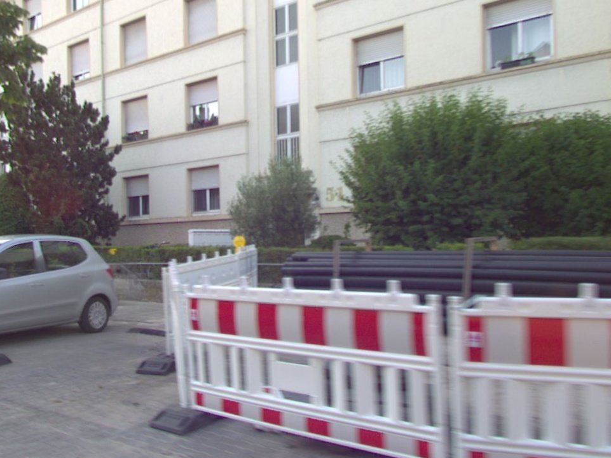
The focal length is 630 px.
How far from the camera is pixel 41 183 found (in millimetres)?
19919

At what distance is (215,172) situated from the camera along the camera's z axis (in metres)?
22.0

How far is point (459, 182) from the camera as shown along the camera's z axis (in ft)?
35.5

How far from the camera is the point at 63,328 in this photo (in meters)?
8.32

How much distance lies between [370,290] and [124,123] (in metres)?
18.6

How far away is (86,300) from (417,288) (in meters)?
4.58

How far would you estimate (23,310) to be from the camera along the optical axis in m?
7.88

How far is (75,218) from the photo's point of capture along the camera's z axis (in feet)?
71.4

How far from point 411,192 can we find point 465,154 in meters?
1.07

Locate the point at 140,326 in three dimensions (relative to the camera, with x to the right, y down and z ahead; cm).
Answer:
(-260, 149, 974)

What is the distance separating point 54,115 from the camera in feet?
73.5

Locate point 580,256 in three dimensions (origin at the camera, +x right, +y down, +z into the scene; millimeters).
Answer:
(3015, 296, 7405)

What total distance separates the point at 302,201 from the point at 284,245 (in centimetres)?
102

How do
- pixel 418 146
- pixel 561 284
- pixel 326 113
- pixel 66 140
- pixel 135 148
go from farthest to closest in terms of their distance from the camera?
pixel 135 148 → pixel 66 140 → pixel 326 113 → pixel 418 146 → pixel 561 284

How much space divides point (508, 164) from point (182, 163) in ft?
46.2

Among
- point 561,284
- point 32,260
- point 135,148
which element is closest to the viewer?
point 561,284

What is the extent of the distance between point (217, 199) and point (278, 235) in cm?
968

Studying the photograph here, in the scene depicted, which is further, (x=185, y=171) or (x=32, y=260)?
(x=185, y=171)

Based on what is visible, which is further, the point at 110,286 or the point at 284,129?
the point at 284,129

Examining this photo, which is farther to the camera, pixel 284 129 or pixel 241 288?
pixel 284 129

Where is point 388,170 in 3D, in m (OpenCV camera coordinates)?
(1.44, -1.01, 11.52)

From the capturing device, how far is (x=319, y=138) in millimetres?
19197

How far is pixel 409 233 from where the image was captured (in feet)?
37.6
